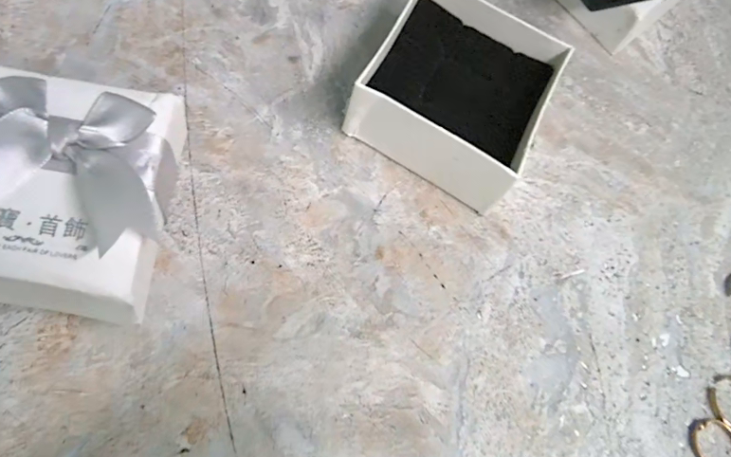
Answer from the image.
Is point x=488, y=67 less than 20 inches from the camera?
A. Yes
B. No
A.
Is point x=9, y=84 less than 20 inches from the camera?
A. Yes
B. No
A.
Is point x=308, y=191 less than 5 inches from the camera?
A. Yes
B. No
B.
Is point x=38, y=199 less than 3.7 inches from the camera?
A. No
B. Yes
A.
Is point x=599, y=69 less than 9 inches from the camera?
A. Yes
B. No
B.
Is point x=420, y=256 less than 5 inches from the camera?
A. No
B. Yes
A.
